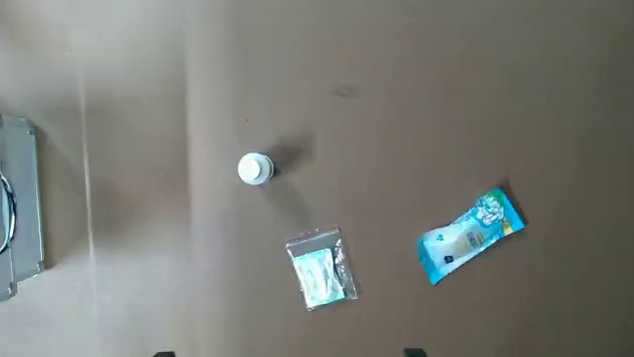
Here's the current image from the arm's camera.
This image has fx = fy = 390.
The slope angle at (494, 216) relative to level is 3 deg.
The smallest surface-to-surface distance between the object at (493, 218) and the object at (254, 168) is 257 millimeters.
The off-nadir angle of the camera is 2 deg.
